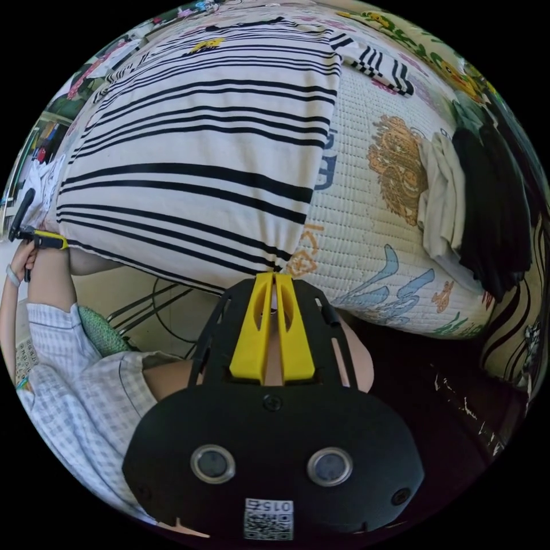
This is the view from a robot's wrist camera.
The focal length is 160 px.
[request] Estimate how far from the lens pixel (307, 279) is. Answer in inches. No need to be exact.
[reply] It's roughly 6 inches from the lens.
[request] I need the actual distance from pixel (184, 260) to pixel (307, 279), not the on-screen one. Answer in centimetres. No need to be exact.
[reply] approx 12 centimetres
